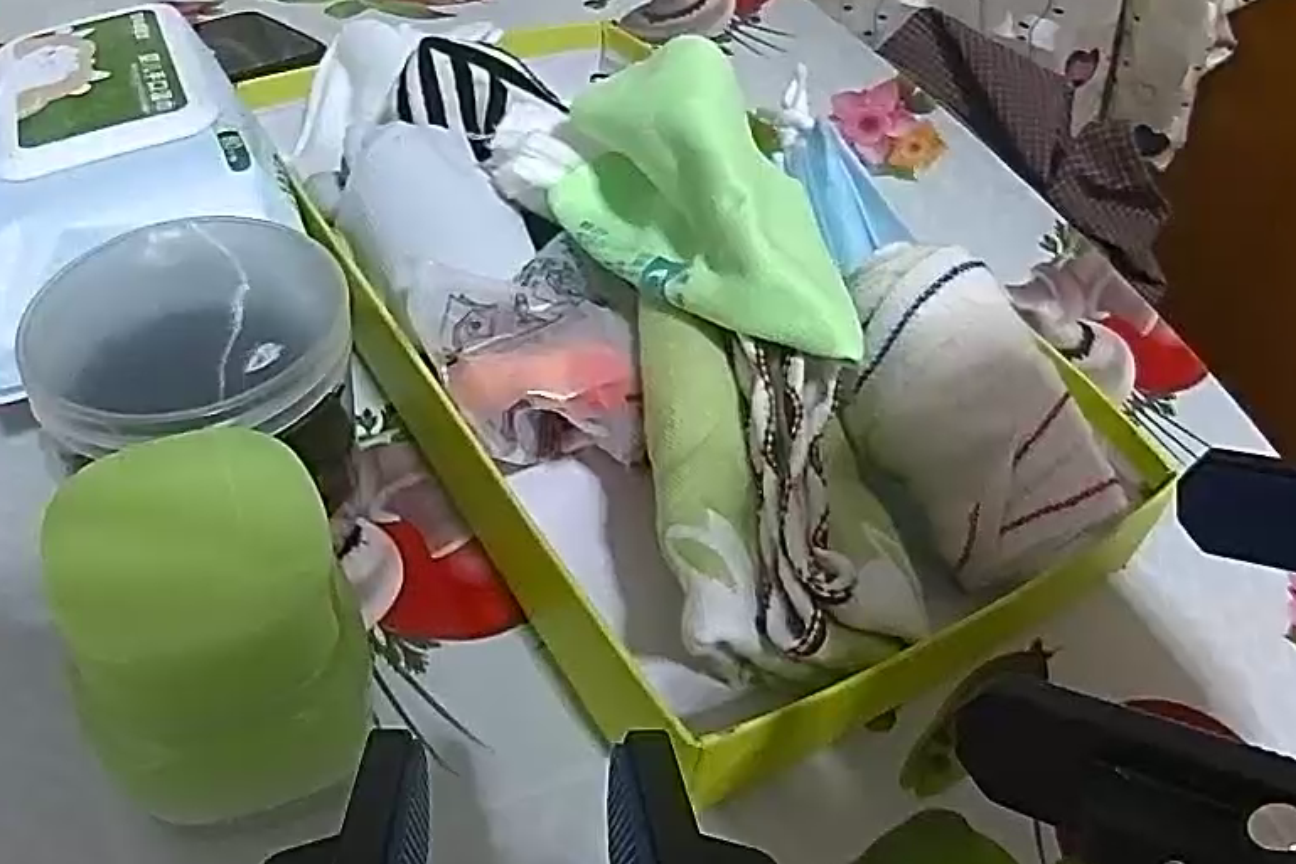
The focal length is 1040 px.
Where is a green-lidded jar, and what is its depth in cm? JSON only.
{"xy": [196, 618], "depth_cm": 14.9}
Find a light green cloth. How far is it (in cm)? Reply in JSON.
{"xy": [718, 197], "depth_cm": 21.2}
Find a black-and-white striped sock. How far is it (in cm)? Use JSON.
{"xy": [465, 80], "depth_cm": 28.4}
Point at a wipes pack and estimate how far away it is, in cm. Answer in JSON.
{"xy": [112, 130], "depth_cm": 24.7}
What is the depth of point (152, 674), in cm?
14.6
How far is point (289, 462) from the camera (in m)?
0.173
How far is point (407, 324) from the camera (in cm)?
24.5
